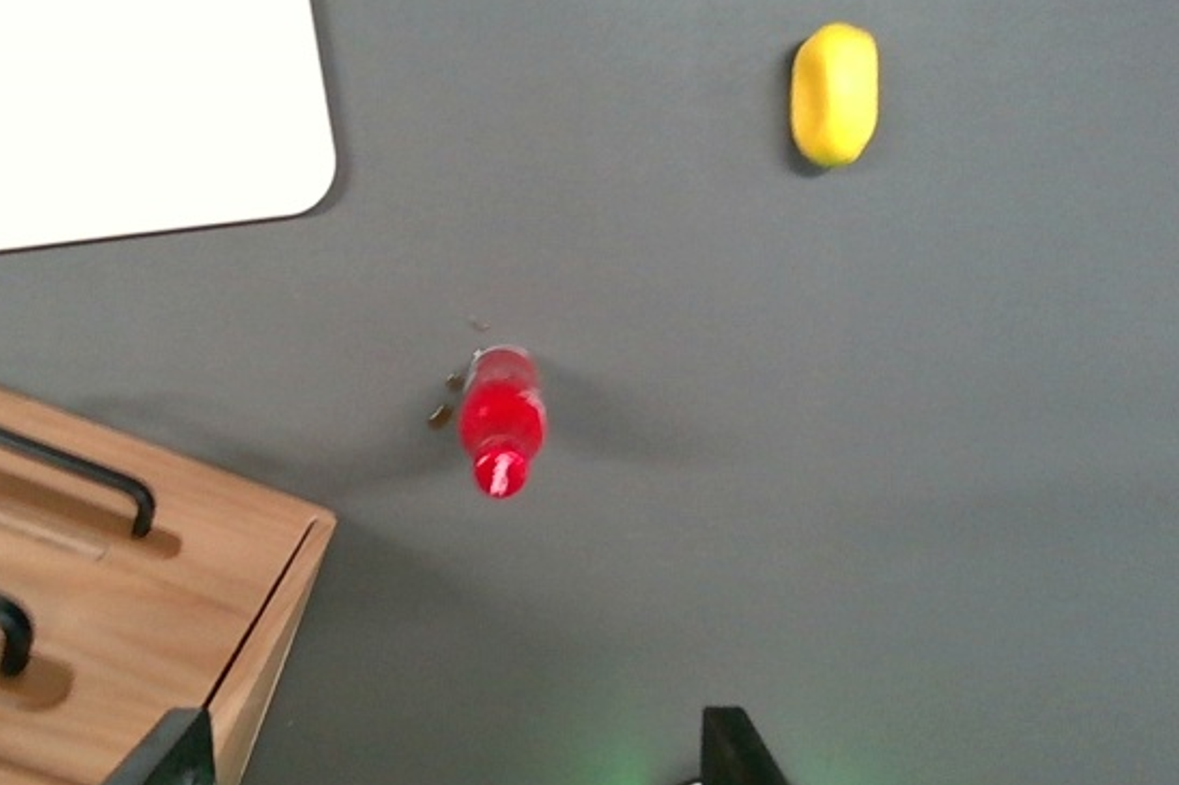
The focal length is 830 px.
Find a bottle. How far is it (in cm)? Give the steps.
Pixel: (502, 426)
Endpoints: (459, 422), (545, 422)
Apparent size = 545 - 459 = 86 px
Actual size ≈ 4.9 cm
Depth = focal length × actual size / apparent size = 830 × 4.9 / 86 = 47.3 cm
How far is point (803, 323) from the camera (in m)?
0.580
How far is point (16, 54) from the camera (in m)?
0.516
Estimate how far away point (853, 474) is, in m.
0.618
